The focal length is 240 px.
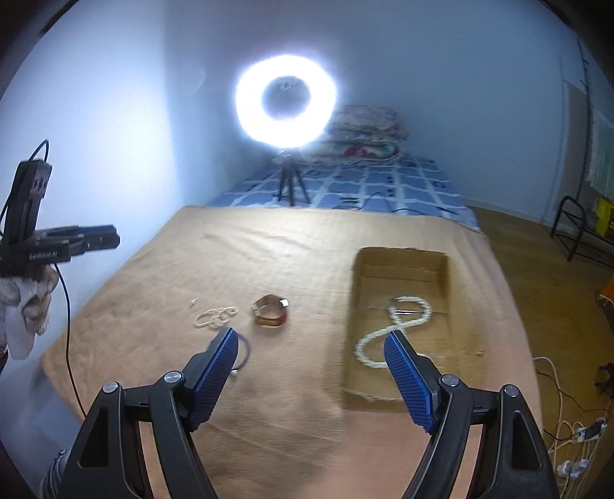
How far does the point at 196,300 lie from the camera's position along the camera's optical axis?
0.42 m

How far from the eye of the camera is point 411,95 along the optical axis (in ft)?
3.75

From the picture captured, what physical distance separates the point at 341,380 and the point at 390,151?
1.12m

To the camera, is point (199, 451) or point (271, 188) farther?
point (271, 188)

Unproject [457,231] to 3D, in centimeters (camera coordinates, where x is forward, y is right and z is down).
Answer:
(54.2, 40.1, -9.6)

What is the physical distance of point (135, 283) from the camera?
18.54 inches

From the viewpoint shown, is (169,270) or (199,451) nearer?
(199,451)

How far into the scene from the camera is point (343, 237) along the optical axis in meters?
0.55

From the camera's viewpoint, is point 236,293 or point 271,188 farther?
point 271,188

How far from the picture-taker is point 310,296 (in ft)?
1.35

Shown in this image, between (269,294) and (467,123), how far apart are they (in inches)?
67.12

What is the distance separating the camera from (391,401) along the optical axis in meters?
0.20

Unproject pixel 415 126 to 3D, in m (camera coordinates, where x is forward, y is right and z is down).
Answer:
(1.276, 0.729, -0.954)

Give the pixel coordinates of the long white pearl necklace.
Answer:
(396,326)

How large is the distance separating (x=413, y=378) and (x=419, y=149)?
172.1 cm

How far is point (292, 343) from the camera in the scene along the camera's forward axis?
1.098 feet

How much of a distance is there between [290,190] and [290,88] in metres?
0.32

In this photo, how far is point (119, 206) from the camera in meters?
0.52
